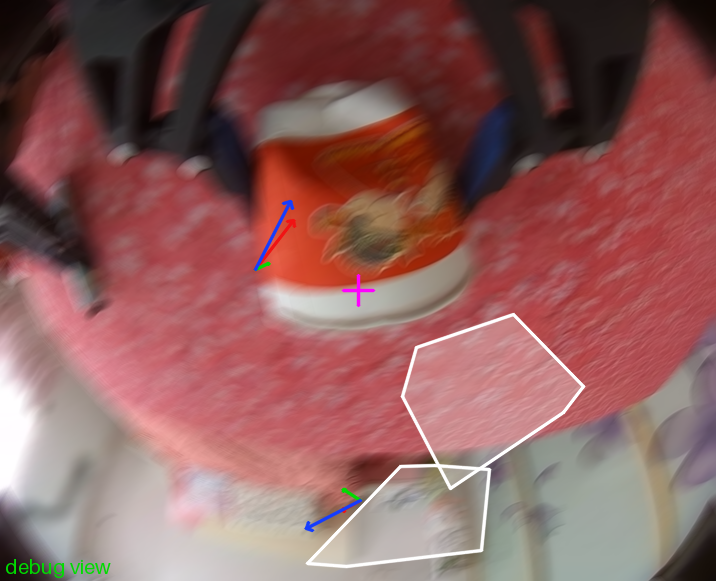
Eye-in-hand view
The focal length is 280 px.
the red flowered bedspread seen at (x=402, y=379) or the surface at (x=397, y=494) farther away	The surface at (x=397, y=494)
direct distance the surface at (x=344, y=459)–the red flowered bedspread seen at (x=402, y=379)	115 centimeters
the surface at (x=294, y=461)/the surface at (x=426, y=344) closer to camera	The surface at (x=426, y=344)
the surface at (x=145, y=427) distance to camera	107 centimeters
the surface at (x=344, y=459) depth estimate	109 centimeters
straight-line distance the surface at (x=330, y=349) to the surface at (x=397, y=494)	190 centimeters
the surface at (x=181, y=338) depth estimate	18 centimeters
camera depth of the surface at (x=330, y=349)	18 centimeters
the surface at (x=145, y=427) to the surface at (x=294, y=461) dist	95 centimeters
